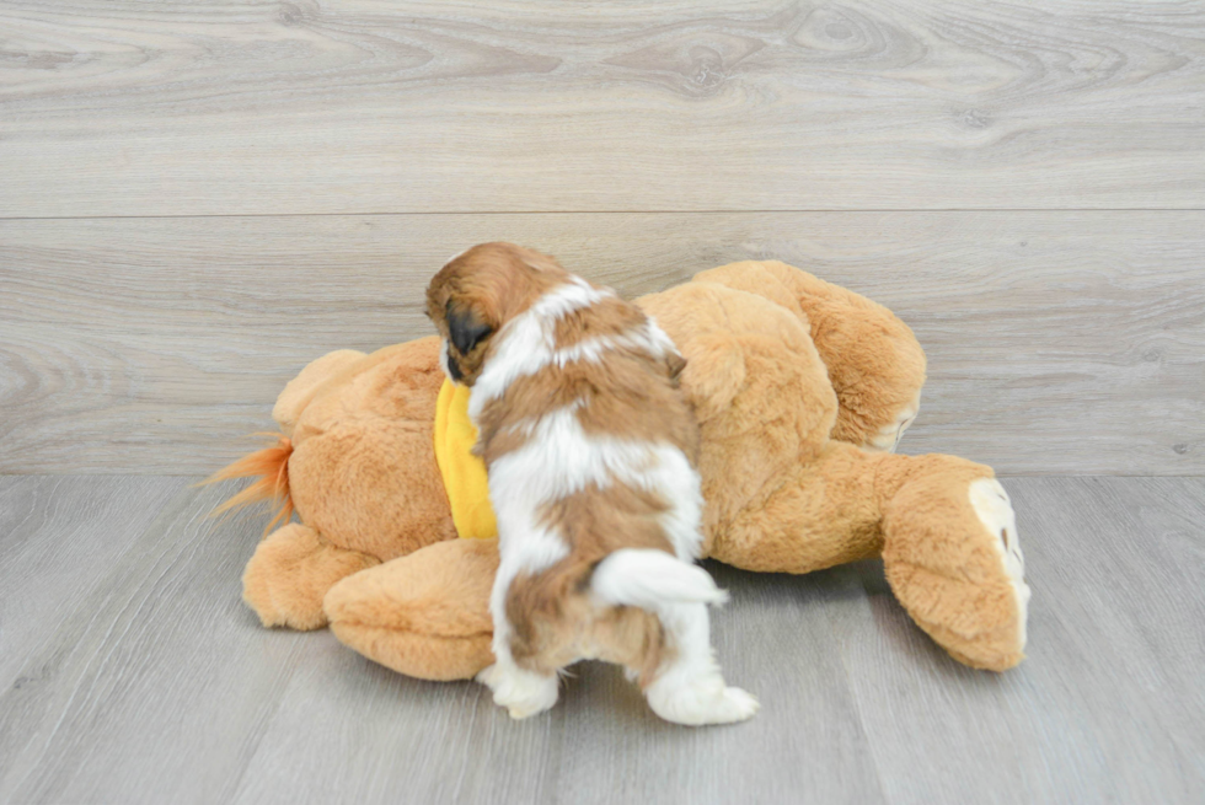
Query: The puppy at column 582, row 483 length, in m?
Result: ~0.269 metres
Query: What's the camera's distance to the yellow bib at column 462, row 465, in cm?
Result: ~69.7 centimetres
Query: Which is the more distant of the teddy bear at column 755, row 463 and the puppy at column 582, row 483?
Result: the teddy bear
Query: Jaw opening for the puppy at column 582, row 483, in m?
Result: ~0.111 metres
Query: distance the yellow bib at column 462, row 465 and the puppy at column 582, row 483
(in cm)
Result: ~12.8 centimetres
